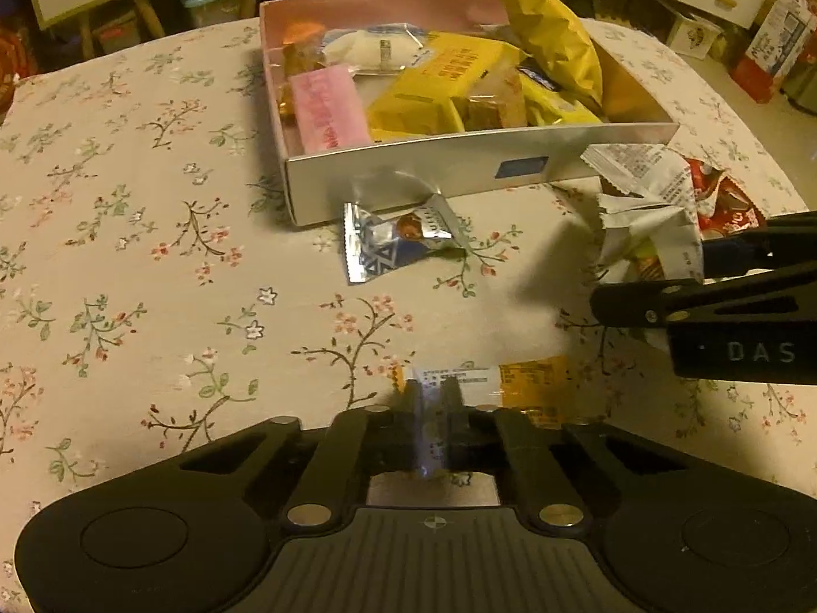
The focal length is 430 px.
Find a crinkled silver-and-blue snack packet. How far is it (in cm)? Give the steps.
Pixel: (379, 245)
Endpoints: (344, 244), (463, 231)
Size in pixels = √((463 - 344)² + (244 - 231)²) = 120 px
Real size ≈ 5.9 cm
Distance from the camera = focal length · real size / size in pixels = 430 · 5.9 / 120 = 21.1 cm
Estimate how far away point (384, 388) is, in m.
0.181
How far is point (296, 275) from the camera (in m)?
0.203
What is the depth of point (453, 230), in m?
0.213
